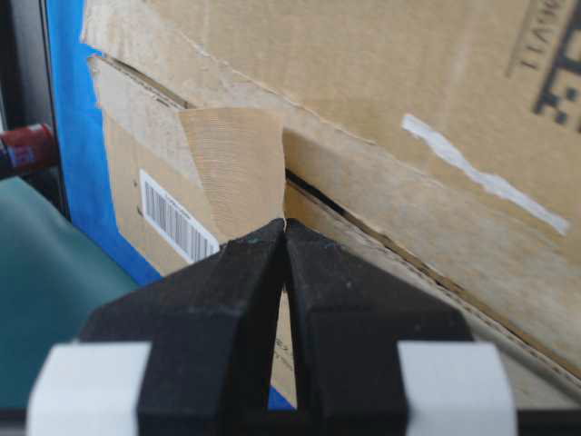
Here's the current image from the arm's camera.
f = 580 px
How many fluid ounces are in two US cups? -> 16 fluid ounces
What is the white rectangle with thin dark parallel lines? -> A barcode label
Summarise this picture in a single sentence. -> A dark two-fingered gripper with pale pads is held close to brown cardboard packaging on a blue surface.
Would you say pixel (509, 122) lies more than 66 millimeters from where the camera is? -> Yes
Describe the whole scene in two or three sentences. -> Brown cardboard fills most of the view, with dark gaps between its edges, a striped white sticker and some dark printing. A blue surface shows beneath it, and a teal object, a red item and black bars are at the left. Dark gripper fingers reach in from the bottom.
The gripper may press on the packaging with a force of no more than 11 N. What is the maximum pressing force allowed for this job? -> 11 N
